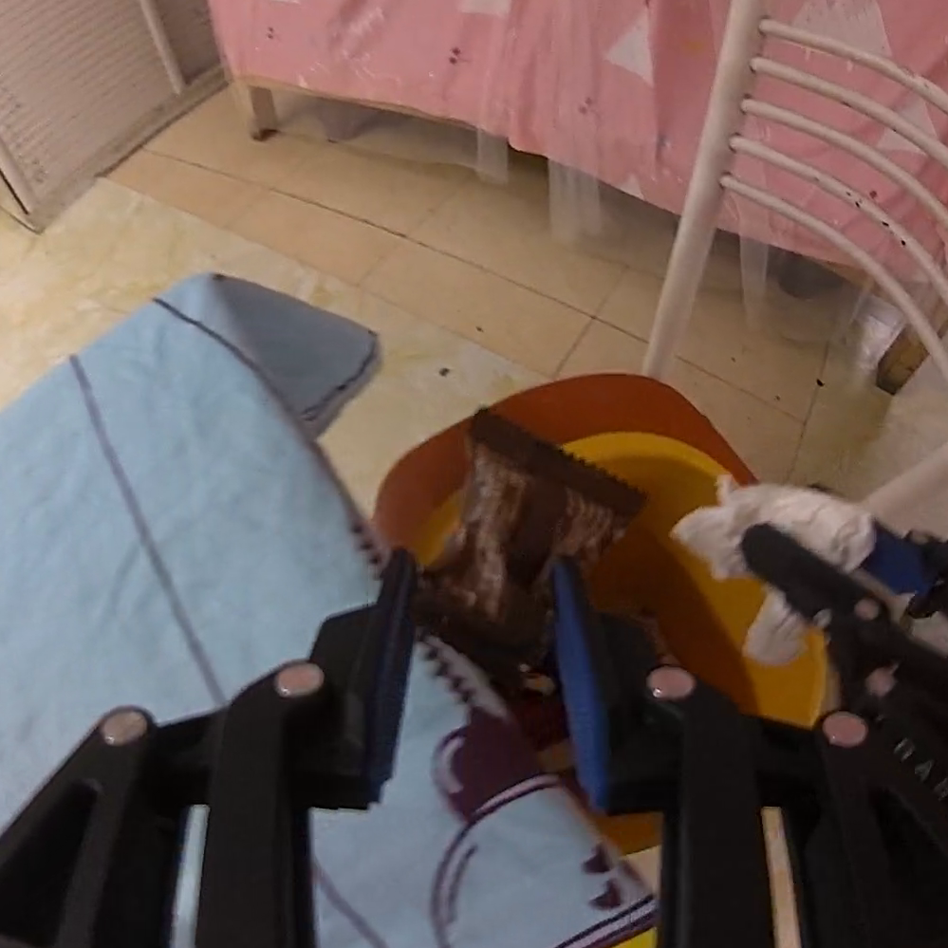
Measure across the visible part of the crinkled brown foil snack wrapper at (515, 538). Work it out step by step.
True size ~ 5.0 cm
Endpoints: (457, 647), (563, 451)
Apparent size = sqrt((563 - 457)**2 + (647 - 451)**2) = 223 px
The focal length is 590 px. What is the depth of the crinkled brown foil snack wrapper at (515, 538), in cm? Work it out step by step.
Depth = focal length * true size / apparent size = 590 * 5.0 / 223 = 13.2 cm
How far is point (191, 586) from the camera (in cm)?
19.9
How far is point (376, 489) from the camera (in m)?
1.068
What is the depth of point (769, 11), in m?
0.306
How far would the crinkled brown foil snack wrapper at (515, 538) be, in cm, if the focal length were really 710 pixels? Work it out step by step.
Depth = focal length * true size / apparent size = 710 * 5.0 / 223 = 15.9 cm
